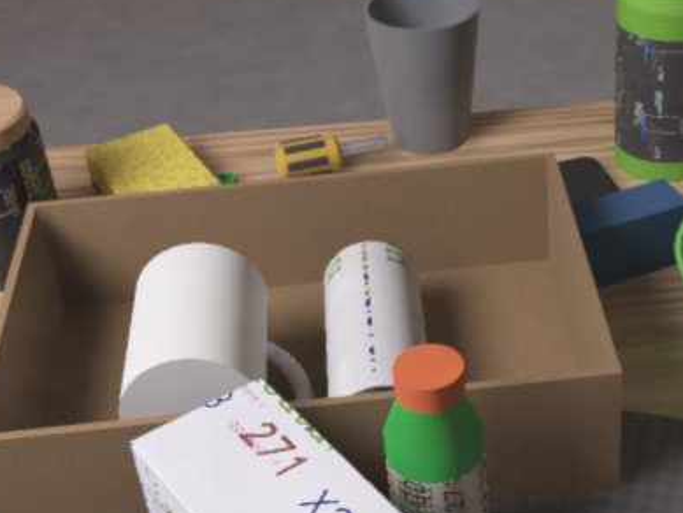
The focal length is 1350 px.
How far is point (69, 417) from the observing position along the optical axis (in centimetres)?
73.8

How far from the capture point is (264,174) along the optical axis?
931 mm

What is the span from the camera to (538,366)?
73.0 centimetres

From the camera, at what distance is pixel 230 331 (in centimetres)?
65.9

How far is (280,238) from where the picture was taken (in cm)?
79.6

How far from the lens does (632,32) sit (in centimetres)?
82.7

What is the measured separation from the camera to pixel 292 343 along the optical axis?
0.770m

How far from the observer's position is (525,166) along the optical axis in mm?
773

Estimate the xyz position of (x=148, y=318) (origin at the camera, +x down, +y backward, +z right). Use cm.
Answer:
(3.1, -67.1, -9.4)

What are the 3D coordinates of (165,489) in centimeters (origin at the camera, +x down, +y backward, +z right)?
(9.5, -55.6, -7.1)

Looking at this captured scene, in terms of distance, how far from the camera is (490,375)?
729 millimetres
